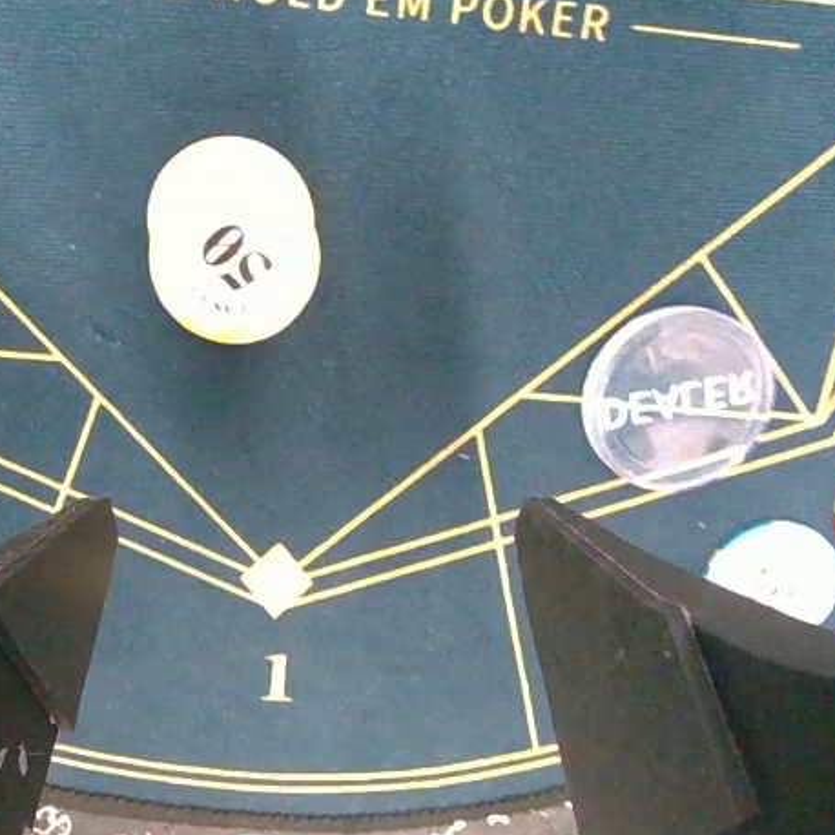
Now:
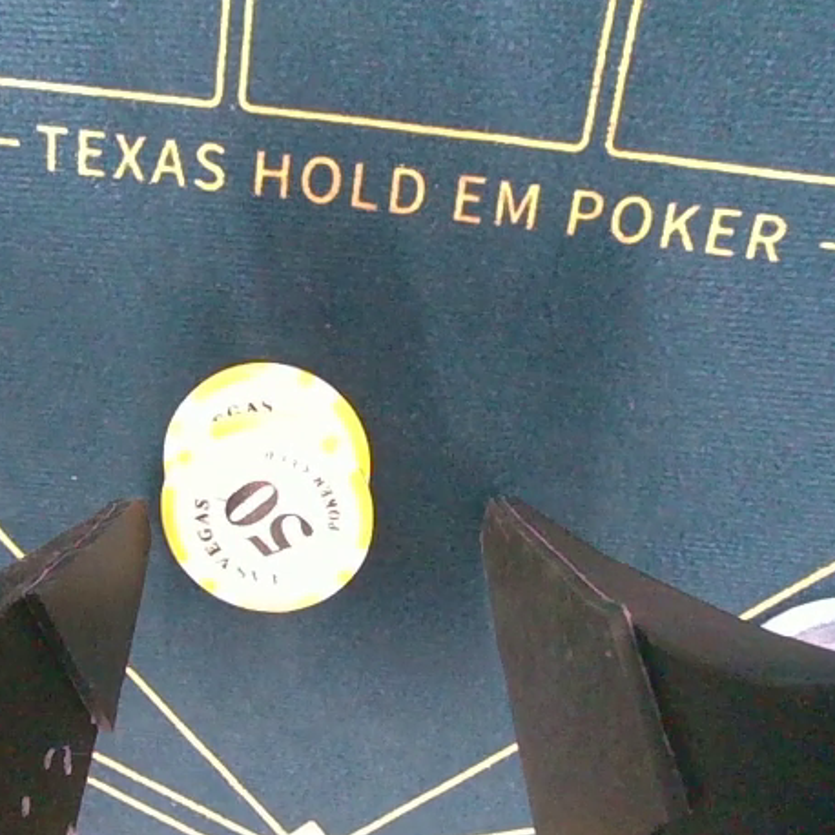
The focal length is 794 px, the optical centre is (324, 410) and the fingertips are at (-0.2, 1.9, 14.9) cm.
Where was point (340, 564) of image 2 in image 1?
[294, 295]
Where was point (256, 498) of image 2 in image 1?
[226, 240]
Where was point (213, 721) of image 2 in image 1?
[193, 459]
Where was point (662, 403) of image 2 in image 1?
[530, 157]
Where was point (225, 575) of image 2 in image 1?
[203, 310]
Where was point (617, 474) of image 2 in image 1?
[500, 217]
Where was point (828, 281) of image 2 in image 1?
[640, 55]
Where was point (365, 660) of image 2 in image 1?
[316, 391]
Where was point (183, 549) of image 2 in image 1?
[168, 294]
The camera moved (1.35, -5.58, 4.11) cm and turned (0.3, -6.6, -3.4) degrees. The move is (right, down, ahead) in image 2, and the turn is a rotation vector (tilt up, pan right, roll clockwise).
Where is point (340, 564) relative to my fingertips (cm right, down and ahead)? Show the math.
Same point in image 1: (294, 295)
Lens distortion: small
Without the rotation = (294, 295) rotated by (-0.3, 6.6, 3.4) degrees = (392, 300)
Shift in y = 300 - 564 = -264 px
Pixels from centre = 300 - 410 = -110 px
Depth = (focal length * move down - pixels from centre * move ahead) / shift = (794 * (-5.58) - (-110) * 4.11) / (-264) = (-4430.52 - (-452.1)) / (-264) = -3978.42 / (-264) = 15.1 cm
Right of the camera = (x - centre x) * depth / focal length = (340 - 324) * 15.1 / 794 = 0.3 cm
Down from the camera = (y - centre y) * depth / focal length = (564 - 410) * 15.1 / 794 = 2.9 cm
Offset = (right, down, depth) - fingertips = (0.3, 2.9, 15.1) - (-0.2, 1.9, 14.9) = (0.5, 1.0, 0.2) cm
Is that point where the fingertips would close? yes
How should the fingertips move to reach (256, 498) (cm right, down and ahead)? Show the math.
Same point in image 1: (226, 240)
Lens distortion: small
Without the rotation = (226, 240) rotated by (-0.3, 6.6, 3.4) degrees = (328, 243)
Shift in y = 243 - 498 = -255 px
Pixels from centre = 243 - 410 = -167 px
Depth = (focal length * move down - pixels from centre * move ahead) / shift = (794 * (-5.58) - (-167) * 4.11) / (-255) = (-4430.52 - (-686.37)) / (-255) = -3744.15 / (-255) = 14.7 cm
Right of the camera = (x - centre x) * depth / focal length = (256 - 324) * 14.7 / 794 = -1.3 cm
Down from the camera = (y - centre y) * depth / focal length = (498 - 410) * 14.7 / 794 = 1.6 cm
Offset = (right, down, depth) - fingertips = (-1.3, 1.6, 14.7) - (-0.2, 1.9, 14.9) = (-1.1, -0.3, -0.2) cm
Is that point where the fingertips would close? yes
